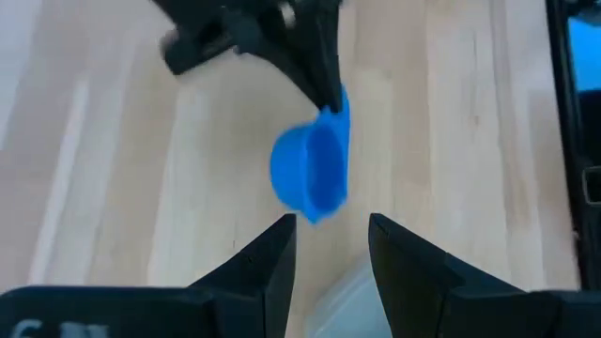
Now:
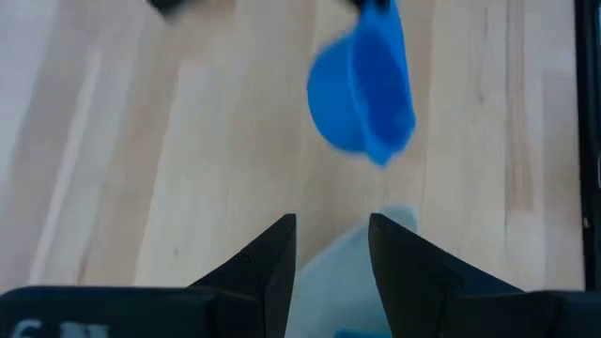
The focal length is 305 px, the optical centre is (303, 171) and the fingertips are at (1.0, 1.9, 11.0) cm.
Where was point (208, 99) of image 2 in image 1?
[209, 128]
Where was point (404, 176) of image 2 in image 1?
[411, 202]
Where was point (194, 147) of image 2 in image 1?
[197, 177]
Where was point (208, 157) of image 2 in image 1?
[212, 187]
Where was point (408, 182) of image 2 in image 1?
[414, 206]
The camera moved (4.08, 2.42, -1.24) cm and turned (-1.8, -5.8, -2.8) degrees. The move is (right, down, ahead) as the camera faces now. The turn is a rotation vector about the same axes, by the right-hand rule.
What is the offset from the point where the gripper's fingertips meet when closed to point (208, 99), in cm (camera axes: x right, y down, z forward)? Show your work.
Match in image 1: (209, 128)
Lens distortion: small
Corrected for the turn = (209, 128) rotated by (1.8, 5.8, 2.8) degrees = (244, 116)
Shift in x = 244 - 208 = 36 px
Pixels from centre = 244 - 303 = -59 px
Depth = (focal length × move right - pixels from centre × move ahead) / shift = (305 × 4.08 - (-59) × (-1.24)) / 36 = (1244.4 - 73.16) / 36 = 1171.24 / 36 = 32.5 cm
Right of the camera = (x - centre x) × depth / focal length = (208 - 303) × 32.5 / 305 = -10.1 cm
Down from the camera = (y - centre y) × depth / focal length = (99 - 171) × 32.5 / 305 = -7.7 cm
Offset = (right, down, depth) - fingertips = (-10.1, -7.7, 32.5) - (1.0, 1.9, 11.0) = (-11.1, -9.6, 21.5) cm
Between the fingers? no
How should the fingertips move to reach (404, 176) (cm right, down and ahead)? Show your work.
Match in image 1: (411, 202)
Lens distortion: small
Corrected for the turn = (411, 202) rotated by (1.8, 5.8, 2.8) degrees = (445, 200)
Shift in x = 445 - 404 = 41 px
Pixels from centre = 445 - 303 = 142 px
Depth = (focal length × move right - pixels from centre × move ahead) / shift = (305 × 4.08 - 142 × (-1.24)) / 41 = (1244.4 - (-176.08)) / 41 = 1420.48 / 41 = 34.6 cm
Right of the camera = (x - centre x) × depth / focal length = (404 - 303) × 34.6 / 305 = 11.5 cm
Down from the camera = (y - centre y) × depth / focal length = (176 - 171) × 34.6 / 305 = 0.6 cm
Offset = (right, down, depth) - fingertips = (11.5, 0.6, 34.6) - (1.0, 1.9, 11.0) = (10.5, -1.3, 23.6) cm
Between the fingers? no
